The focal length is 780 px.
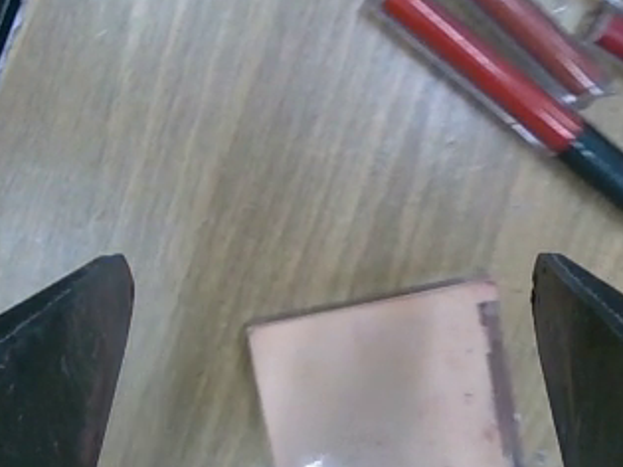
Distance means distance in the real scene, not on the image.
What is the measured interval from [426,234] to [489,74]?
0.153 ft

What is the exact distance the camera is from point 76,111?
0.676ft

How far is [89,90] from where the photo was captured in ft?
0.68

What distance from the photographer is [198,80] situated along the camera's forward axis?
20.7 cm

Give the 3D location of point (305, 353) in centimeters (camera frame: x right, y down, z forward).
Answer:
(-0.1, 3.0, 20.3)

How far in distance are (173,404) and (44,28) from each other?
0.344 ft

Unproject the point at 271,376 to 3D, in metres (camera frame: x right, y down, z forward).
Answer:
(-0.010, 0.036, 0.202)

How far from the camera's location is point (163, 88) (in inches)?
8.15

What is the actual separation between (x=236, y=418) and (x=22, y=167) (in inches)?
3.43

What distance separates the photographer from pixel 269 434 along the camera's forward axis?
0.20 metres

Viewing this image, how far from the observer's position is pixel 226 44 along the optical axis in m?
0.21

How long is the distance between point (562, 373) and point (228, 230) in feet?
0.35

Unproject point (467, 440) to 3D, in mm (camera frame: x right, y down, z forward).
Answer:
(41, 54, 207)

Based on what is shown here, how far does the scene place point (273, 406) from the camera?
0.665 ft

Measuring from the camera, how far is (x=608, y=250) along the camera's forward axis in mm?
217

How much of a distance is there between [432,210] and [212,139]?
63 mm

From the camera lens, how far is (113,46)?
20.5 centimetres

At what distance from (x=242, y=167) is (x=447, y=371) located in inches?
3.02
